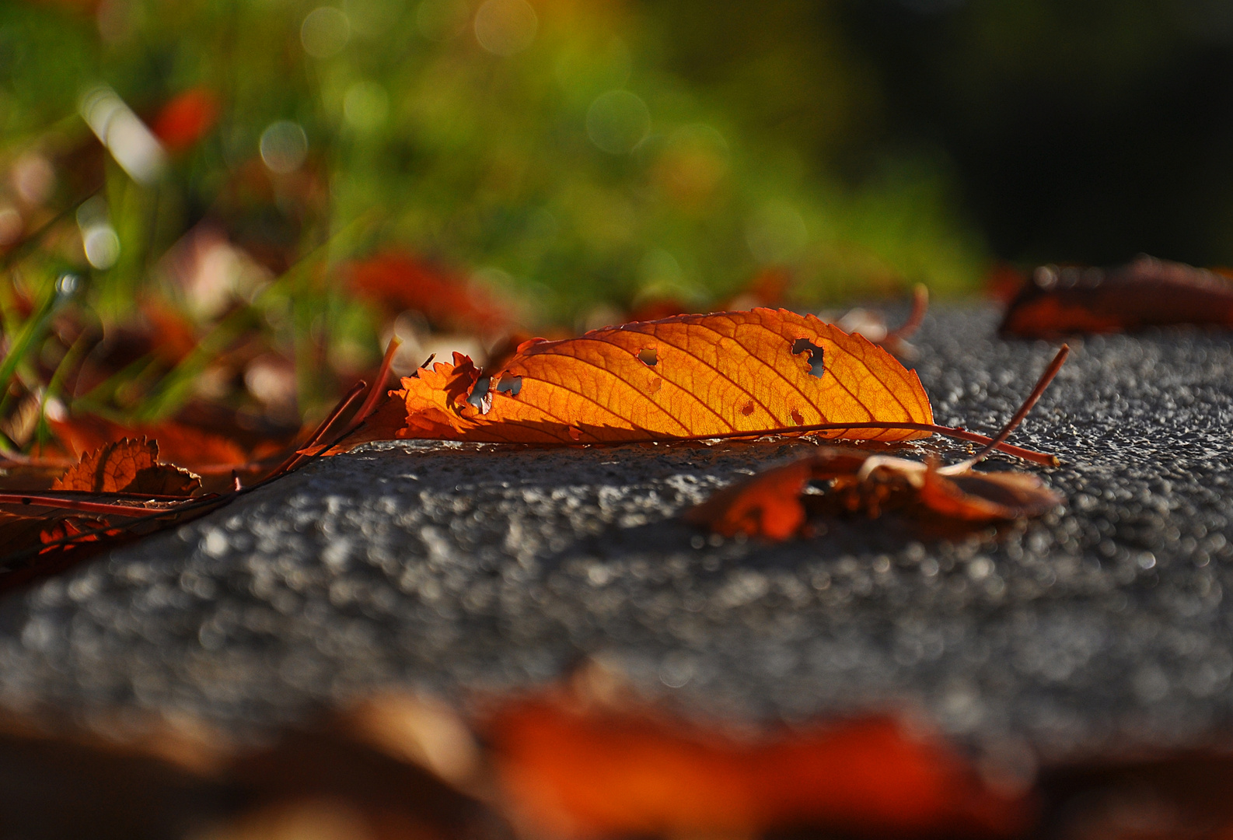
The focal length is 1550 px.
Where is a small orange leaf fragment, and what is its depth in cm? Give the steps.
Pixel: (672, 387)
Edges: (347, 442), (914, 372)
Apparent size = sqrt((914 - 347)^2 + (442 - 372)^2) = 571 px
Actual size: about 7.8 cm
Depth = focal length * actual size / apparent size = 1550 * 7.8 / 571 = 21.2 cm
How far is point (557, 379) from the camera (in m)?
0.211
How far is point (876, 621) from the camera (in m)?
0.171
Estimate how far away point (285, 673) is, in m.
0.163
